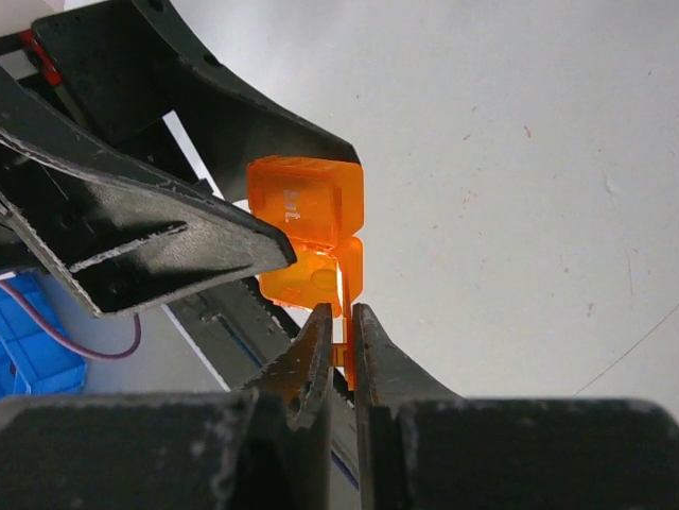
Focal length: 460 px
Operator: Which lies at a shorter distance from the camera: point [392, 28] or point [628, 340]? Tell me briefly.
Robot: Point [628, 340].
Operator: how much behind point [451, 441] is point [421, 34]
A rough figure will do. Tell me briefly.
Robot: Roughly 0.26 m farther from the camera.
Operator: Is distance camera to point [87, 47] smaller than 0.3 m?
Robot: Yes
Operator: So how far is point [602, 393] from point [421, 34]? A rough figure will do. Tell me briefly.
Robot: Around 0.25 m, point to point.
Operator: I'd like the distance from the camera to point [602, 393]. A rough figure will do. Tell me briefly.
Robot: 0.27 m.
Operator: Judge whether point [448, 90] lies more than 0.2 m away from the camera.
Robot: Yes
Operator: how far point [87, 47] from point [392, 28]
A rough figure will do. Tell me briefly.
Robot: roughly 0.19 m
